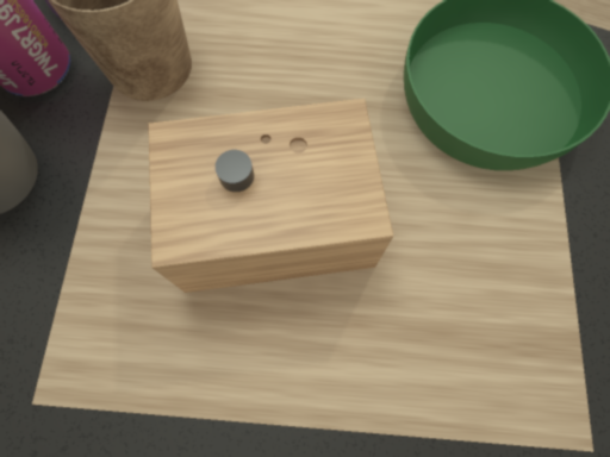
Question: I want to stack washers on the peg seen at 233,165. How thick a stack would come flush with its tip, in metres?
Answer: 0.012

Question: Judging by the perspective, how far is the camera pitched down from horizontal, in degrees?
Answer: 71

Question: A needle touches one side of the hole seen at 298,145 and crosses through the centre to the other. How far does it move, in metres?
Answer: 0.010

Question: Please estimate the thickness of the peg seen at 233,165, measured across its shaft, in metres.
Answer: 0.018

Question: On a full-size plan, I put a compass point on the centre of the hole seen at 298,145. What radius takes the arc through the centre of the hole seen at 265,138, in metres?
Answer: 0.018

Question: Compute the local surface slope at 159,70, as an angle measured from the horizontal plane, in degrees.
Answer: 86

